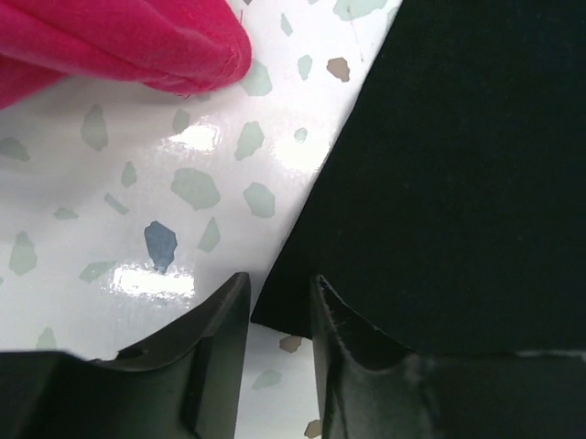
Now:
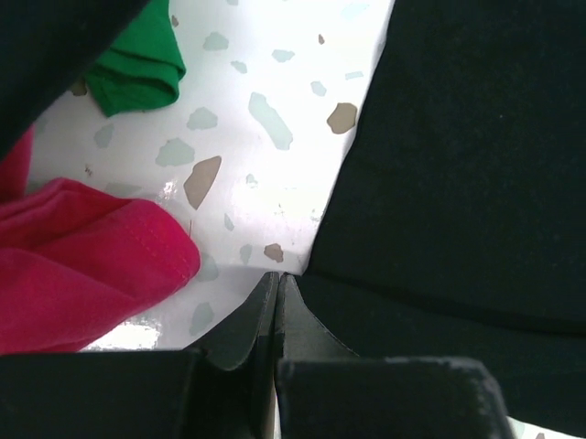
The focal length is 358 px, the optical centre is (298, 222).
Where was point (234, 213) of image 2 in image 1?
[293, 14]
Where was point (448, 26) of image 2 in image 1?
out of view
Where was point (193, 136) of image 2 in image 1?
out of view
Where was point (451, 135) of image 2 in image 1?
out of view
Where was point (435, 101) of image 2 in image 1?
out of view
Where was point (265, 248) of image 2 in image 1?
[329, 62]
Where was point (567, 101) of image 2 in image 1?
out of view
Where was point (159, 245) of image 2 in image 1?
[204, 16]
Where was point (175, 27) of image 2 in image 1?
out of view
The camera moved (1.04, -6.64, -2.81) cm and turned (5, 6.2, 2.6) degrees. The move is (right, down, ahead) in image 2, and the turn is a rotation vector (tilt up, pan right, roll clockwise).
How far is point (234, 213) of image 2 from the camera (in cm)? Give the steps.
In image 1: (293, 14)
Lens distortion: small
Without the rotation = (293, 14) rotated by (-5, -6.2, -2.6) degrees = (247, 54)
Disparity in y = 54 − 213 = -159 px
Pixels from centre = 54 − 222 = -168 px
Depth = (focal length × move down − pixels from centre × move ahead) ÷ disparity = (358 × (-6.64) − (-168) × (-2.81)) ÷ (-159) = (-2377.12 − 472.08) ÷ (-159) = -2849.2 ÷ (-159) = 17.9 cm
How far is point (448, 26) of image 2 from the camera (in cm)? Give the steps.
In image 1: out of view, so can't triangulate
Estimated depth ≈ 20.1 cm
